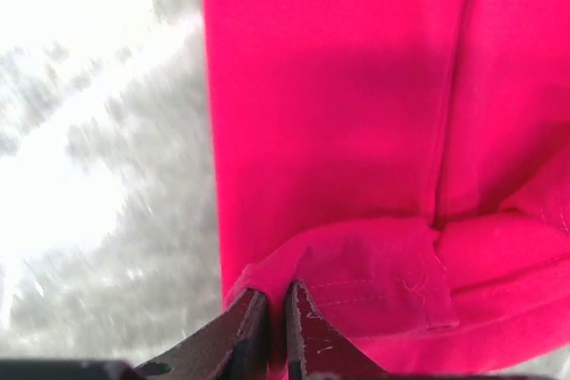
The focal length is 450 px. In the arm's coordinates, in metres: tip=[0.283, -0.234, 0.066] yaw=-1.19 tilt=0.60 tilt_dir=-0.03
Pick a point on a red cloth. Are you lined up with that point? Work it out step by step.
Red cloth: at (428, 153)
Where the gripper would land if it went straight down: (257, 245)
Gap right in the picture ≈ 0.075 m
Gap up in the picture ≈ 0.036 m
Picture right, in the arm's axes = (cos(yaw), sin(yaw)) = (cos(-1.19), sin(-1.19)) = (0.372, -0.928)
Picture up, in the arm's axes = (-sin(yaw), cos(yaw)) = (0.928, 0.372)
Move = gap right × picture right + gap up × picture up = 0.075 × (0.372, -0.928) + 0.036 × (0.928, 0.372) = (0.061, -0.056) m
New position = tip + move = (0.283, -0.234) + (0.061, -0.056) = (0.344, -0.290) m
Length of the move = √(0.061² + (-0.056)²) = 0.083 m
Lined up (within 0.02 m)? 0.083 ≥ 0.02, so no
